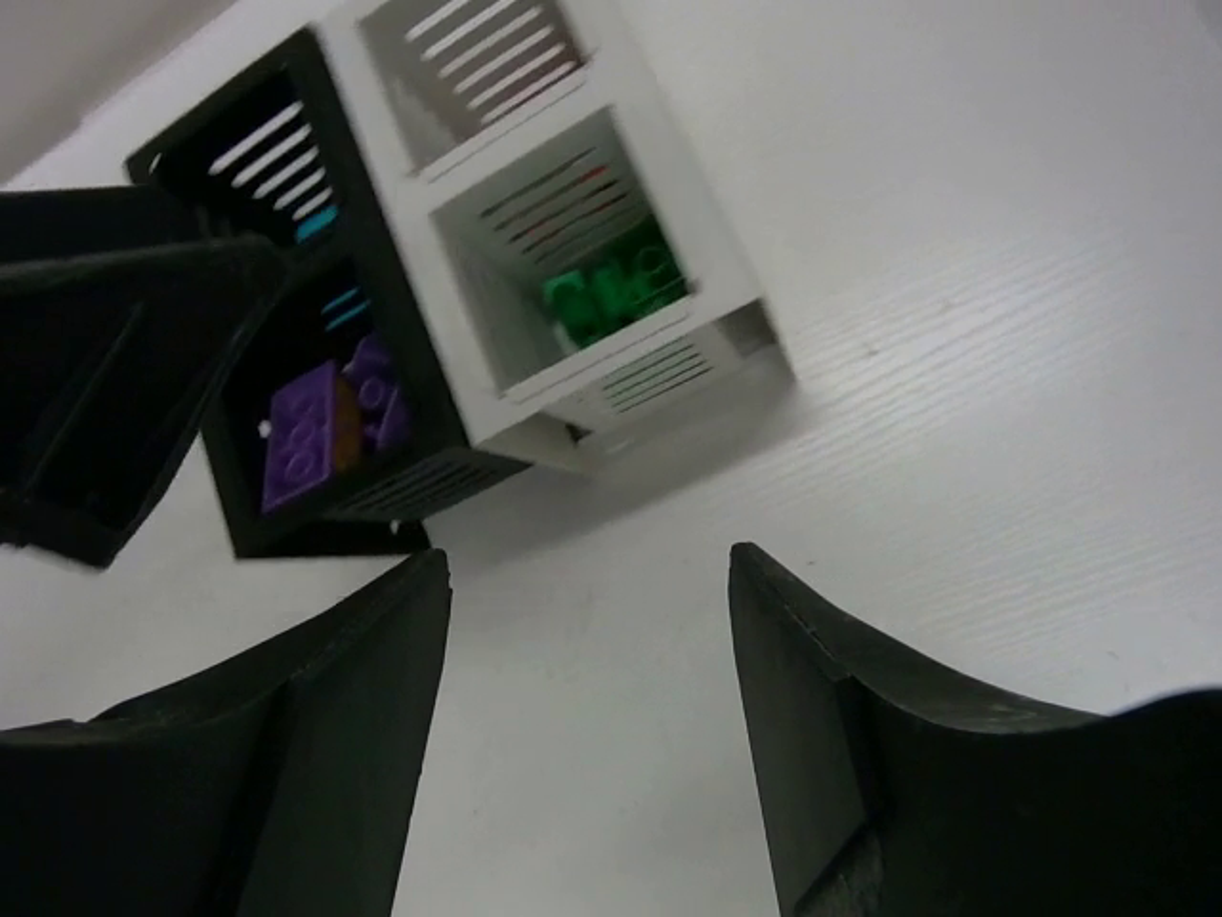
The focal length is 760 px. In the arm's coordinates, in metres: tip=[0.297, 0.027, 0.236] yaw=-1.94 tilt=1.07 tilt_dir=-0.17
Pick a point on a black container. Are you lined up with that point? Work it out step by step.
Black container: pixel (264, 157)
Where the gripper would land if it went straight down: (763, 574)
Offset right in the image ≈ -0.199 m
Offset up in the image ≈ 0.187 m
Image right, in the arm's axes = (cos(yaw), sin(yaw)) = (cos(-1.94), sin(-1.94)) = (-0.361, -0.933)
Image up, in the arm's axes = (-sin(yaw), cos(yaw)) = (0.933, -0.361)
Move = offset right × image right + offset up × image up = -0.199 × (-0.361, -0.933) + 0.187 × (0.933, -0.361) = (0.246, 0.118) m
Target = tip + move = (0.297, 0.027) + (0.246, 0.118) = (0.543, 0.145) m
Length of the move = √(0.246² + 0.118²) = 0.273 m
Lined up (within 0.02 m)? 0.273 ≥ 0.02, so no
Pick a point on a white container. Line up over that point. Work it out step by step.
White container: pixel (440, 81)
Where the gripper would land if it went straight down: (763, 574)
Offset right in the image ≈ -0.118 m
Offset up in the image ≈ 0.215 m
Image right, in the arm's axes = (cos(yaw), sin(yaw)) = (cos(-1.94), sin(-1.94)) = (-0.361, -0.933)
Image up, in the arm's axes = (-sin(yaw), cos(yaw)) = (0.933, -0.361)
Move = offset right × image right + offset up × image up = -0.118 × (-0.361, -0.933) + 0.215 × (0.933, -0.361) = (0.243, 0.032) m
Target = tip + move = (0.297, 0.027) + (0.243, 0.032) = (0.540, 0.059) m
Length of the move = √(0.243² + 0.032²) = 0.245 m
Lined up before the move (within 0.02 m)? 0.245 ≥ 0.02, so no
